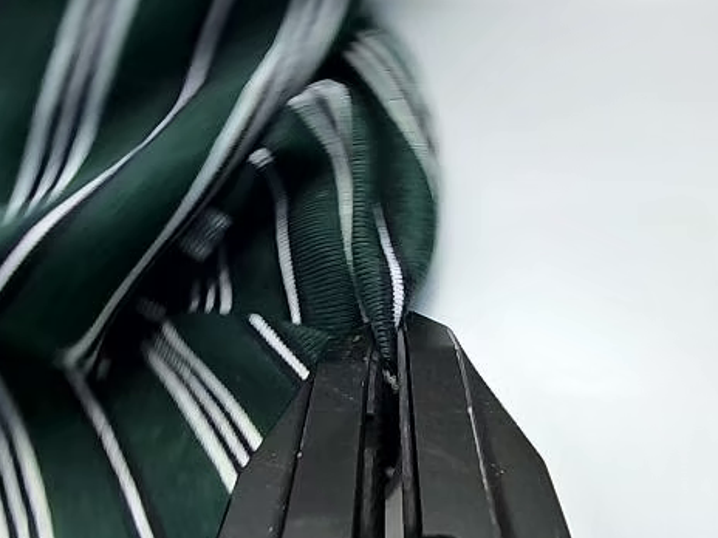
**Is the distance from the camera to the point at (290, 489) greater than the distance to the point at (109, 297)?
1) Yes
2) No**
2

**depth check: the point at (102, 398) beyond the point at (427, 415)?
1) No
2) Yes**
2

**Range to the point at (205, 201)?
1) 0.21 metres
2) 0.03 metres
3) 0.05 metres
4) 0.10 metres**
4

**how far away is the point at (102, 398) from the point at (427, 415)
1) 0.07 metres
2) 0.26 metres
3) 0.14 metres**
1

